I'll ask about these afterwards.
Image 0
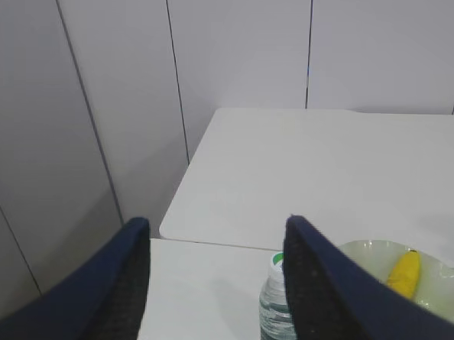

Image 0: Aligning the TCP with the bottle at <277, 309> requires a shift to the right.
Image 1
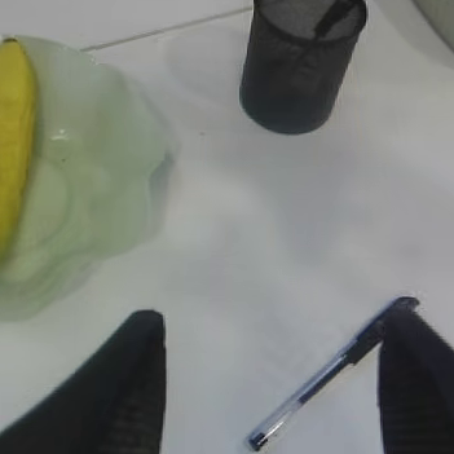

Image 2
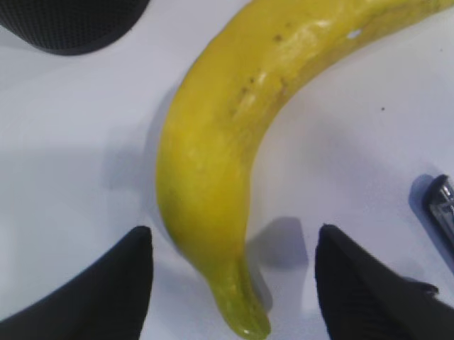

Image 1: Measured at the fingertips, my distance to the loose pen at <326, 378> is 29.5 cm.
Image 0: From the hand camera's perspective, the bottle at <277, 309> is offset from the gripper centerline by 24.8 cm down.
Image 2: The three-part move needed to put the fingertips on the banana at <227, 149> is 0.2 cm to the left, 3.6 cm up and 0.4 cm forward.
